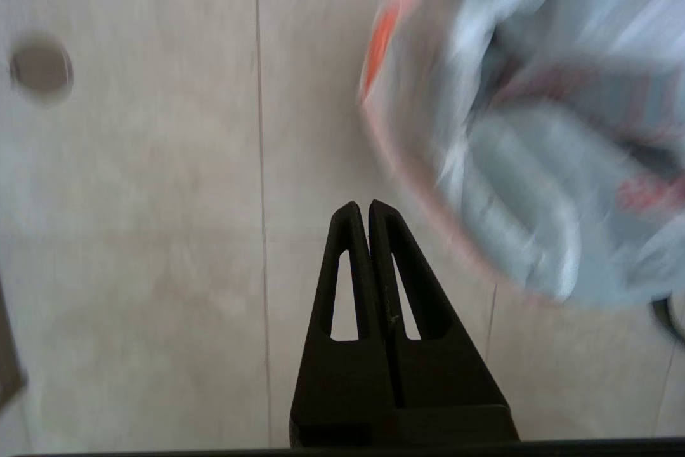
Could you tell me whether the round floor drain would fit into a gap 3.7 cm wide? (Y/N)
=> N
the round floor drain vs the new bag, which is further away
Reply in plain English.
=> It's the round floor drain.
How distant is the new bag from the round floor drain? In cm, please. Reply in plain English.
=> 49.5 cm or so.
